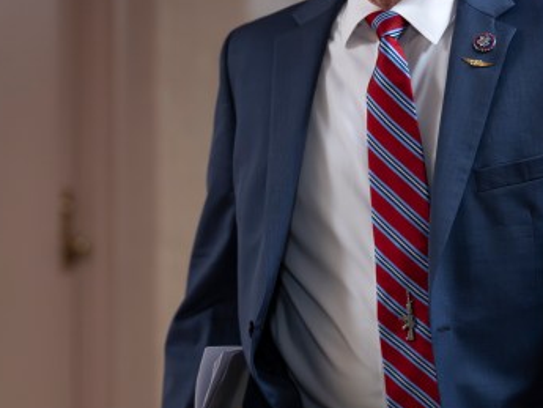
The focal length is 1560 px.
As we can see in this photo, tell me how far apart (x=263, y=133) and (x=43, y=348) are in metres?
2.15

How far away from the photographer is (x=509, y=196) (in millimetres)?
1994

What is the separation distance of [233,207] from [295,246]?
16 cm

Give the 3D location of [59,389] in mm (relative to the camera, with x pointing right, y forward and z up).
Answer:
(-573, 4269, -500)

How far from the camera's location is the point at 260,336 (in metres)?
2.09

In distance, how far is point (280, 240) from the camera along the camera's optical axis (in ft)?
6.77

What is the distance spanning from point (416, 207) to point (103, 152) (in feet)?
7.90

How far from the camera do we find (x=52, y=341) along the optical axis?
4219 mm

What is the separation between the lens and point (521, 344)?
6.62 feet

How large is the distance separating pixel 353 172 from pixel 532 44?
0.29 metres

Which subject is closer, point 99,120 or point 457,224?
point 457,224

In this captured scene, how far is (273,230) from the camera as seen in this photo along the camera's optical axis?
6.81 feet

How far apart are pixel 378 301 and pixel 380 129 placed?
0.74 ft

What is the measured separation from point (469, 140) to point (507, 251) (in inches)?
5.9

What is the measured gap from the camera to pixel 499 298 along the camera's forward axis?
1998mm

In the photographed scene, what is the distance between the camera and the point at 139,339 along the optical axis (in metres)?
4.45

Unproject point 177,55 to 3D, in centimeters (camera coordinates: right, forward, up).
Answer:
(-27, 444, 42)

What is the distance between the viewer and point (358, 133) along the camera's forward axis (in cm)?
210

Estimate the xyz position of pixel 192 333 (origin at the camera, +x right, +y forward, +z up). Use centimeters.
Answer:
(-11, 225, -18)

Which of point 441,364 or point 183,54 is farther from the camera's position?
point 183,54
